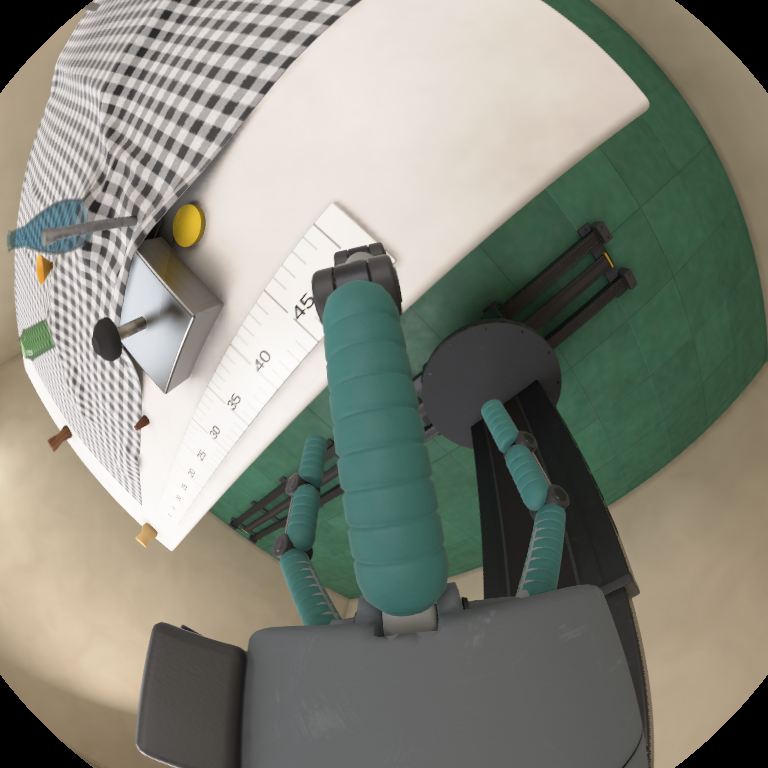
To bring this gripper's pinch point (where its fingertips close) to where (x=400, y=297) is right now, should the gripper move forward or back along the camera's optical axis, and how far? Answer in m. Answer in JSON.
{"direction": "back", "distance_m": 0.115}

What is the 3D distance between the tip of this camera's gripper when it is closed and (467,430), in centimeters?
77.0

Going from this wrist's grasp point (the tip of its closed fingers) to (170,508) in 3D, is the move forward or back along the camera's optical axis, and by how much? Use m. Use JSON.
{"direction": "forward", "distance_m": 0.402}

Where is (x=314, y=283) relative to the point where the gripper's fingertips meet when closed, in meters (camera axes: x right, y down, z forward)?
(-0.021, -0.020, -0.118)

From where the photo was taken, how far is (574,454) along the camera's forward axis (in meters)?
0.486

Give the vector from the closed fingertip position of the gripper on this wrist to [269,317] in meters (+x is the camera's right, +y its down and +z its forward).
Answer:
(-0.124, -0.068, 0.103)

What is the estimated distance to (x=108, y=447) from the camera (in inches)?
21.25

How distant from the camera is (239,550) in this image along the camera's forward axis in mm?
1976

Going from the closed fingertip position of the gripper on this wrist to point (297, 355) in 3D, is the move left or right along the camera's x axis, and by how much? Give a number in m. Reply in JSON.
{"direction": "left", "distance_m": 0.097}

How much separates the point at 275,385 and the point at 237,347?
0.208ft

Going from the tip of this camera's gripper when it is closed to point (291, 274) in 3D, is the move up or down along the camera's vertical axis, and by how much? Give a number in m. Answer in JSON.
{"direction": "up", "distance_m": 0.104}

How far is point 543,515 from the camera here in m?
0.113

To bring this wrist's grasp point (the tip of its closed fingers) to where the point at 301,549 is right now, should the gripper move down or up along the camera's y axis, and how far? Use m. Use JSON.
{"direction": "down", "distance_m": 0.087}

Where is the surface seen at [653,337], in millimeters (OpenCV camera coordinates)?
(1120, -193, 827)

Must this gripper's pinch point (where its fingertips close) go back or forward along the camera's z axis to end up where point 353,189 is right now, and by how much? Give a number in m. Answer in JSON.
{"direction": "forward", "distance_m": 0.037}

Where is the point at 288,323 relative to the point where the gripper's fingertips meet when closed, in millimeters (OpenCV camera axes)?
(-103, -60, 103)

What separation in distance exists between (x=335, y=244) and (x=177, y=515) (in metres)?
0.784

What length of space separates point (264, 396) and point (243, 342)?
7.0 centimetres

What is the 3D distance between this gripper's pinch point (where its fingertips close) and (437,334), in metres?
0.878

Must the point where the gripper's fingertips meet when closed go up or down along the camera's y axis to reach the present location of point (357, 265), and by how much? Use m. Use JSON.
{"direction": "up", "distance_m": 0.024}
